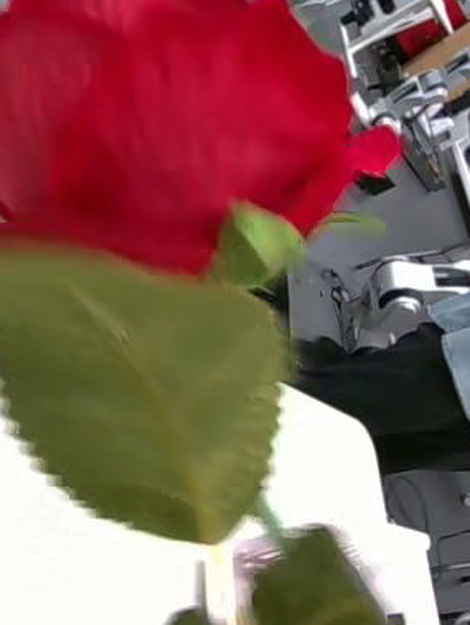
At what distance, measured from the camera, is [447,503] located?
128.74 inches

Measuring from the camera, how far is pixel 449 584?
2.843m

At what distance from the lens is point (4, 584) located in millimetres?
442

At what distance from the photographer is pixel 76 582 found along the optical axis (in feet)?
1.604

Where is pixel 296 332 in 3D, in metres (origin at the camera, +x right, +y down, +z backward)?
(0.210, 0.066, -2.231)

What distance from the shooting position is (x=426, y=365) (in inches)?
48.43

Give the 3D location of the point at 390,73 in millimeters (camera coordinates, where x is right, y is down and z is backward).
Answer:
(1326, -2052, -5391)

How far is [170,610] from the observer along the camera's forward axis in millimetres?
553

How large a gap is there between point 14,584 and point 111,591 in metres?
0.088

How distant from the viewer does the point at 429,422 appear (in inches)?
48.14

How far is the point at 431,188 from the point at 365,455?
5029 millimetres

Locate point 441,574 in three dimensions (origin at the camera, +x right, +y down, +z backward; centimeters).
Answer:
(89.2, 113.3, -282.8)

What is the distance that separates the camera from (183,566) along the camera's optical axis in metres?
0.585

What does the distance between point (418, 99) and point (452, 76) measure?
25.2 centimetres

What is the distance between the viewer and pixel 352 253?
11.482 feet
